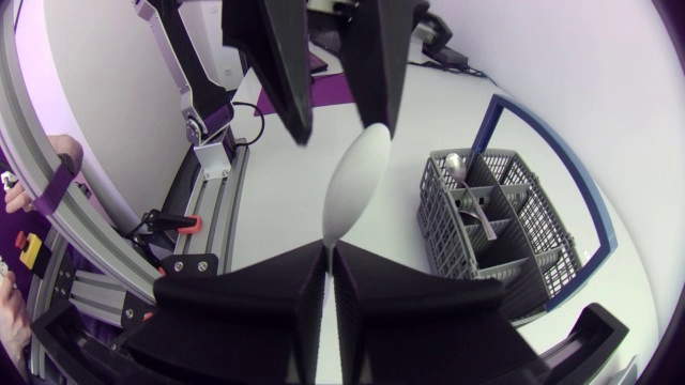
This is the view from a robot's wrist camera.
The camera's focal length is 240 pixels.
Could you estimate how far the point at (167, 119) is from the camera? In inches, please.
Roughly 59.2 in.
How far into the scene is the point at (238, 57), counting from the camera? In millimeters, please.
The depth is 2307 mm.
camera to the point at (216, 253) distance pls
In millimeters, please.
Its depth is about 289 mm.
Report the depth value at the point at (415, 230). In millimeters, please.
I'd say 342 mm.
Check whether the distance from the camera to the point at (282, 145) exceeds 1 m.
no
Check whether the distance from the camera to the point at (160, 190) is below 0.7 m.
no
